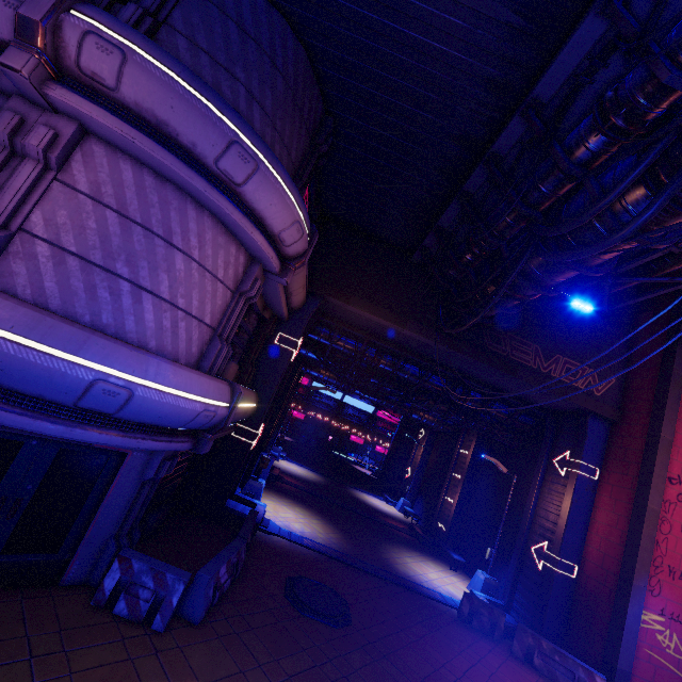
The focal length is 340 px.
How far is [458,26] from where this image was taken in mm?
6645

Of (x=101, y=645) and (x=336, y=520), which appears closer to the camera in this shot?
(x=101, y=645)

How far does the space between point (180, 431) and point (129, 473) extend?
4.45 feet

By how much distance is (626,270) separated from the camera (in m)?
12.7

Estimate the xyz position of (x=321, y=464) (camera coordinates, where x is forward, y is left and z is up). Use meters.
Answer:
(36.59, 2.12, -13.21)

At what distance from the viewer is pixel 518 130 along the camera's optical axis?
7.68 metres

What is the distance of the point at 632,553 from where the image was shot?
11484 millimetres

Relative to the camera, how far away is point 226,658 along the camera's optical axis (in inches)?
256

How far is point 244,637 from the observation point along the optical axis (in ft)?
23.6

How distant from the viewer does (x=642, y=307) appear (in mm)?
15453

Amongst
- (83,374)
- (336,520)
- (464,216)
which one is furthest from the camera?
(336,520)

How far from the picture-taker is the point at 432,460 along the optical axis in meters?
29.8

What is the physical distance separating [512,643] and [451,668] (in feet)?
16.4

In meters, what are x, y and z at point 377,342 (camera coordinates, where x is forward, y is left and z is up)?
(16.86, -1.82, -0.08)

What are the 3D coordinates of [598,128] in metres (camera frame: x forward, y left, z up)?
(6.16, -4.65, 3.84)

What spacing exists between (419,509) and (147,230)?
28979mm

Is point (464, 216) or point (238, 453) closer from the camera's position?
point (464, 216)

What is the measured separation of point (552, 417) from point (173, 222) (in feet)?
58.3

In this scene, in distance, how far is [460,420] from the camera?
18250mm

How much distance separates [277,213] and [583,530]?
16256 millimetres

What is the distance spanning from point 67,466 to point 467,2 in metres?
11.4

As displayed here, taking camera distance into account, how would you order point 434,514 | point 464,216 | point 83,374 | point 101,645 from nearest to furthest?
point 83,374 → point 101,645 → point 464,216 → point 434,514

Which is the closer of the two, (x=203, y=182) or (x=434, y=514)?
(x=203, y=182)
